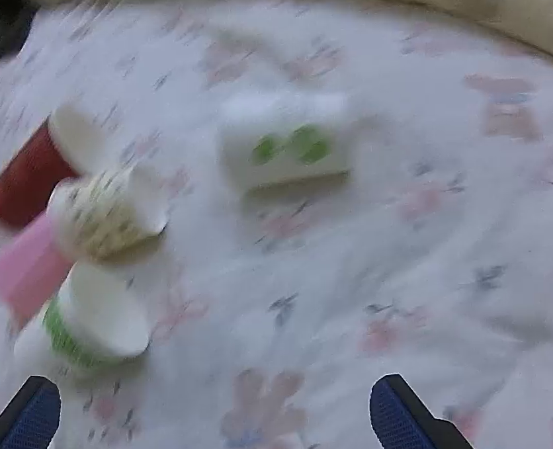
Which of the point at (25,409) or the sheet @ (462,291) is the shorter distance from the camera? The point at (25,409).
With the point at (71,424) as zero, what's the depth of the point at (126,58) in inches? 8.5 inches.
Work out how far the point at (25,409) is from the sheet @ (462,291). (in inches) 8.4 inches.
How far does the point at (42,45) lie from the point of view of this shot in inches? 23.3 inches.
